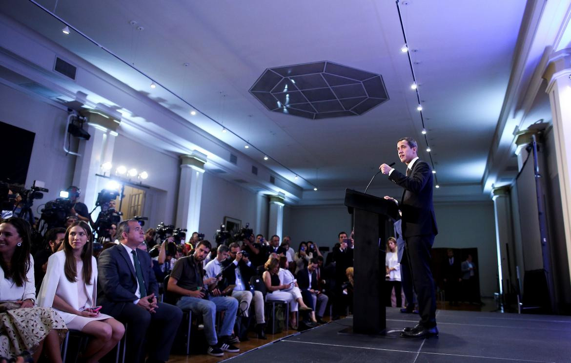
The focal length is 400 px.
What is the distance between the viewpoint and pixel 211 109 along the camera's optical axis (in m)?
8.04

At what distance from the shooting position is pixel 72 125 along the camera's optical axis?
659 cm

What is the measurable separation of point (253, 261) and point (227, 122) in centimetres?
316

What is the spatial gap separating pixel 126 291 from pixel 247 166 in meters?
8.55

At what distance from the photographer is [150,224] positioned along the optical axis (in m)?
9.08

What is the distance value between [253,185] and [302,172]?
167 centimetres

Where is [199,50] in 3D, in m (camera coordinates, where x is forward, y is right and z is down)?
(5.90, -1.28, -1.94)

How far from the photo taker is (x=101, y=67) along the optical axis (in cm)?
650

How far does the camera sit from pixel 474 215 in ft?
47.0

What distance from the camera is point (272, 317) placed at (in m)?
5.68

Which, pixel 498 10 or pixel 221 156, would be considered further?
pixel 221 156

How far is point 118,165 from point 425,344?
7244 millimetres

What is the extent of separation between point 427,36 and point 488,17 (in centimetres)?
74

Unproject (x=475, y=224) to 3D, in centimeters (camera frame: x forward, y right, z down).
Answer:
(1422, 680, 155)

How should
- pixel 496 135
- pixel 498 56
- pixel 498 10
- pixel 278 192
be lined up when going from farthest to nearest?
pixel 278 192 → pixel 496 135 → pixel 498 56 → pixel 498 10

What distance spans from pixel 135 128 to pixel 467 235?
1178 centimetres

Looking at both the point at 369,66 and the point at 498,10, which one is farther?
the point at 369,66

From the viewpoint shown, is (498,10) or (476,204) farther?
(476,204)

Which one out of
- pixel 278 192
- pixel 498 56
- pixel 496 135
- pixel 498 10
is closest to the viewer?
pixel 498 10

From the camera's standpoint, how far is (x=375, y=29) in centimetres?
524

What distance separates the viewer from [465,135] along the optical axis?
30.0 feet

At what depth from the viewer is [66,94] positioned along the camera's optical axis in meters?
6.24

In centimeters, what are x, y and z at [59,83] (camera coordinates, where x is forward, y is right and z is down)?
(602, -343, -148)
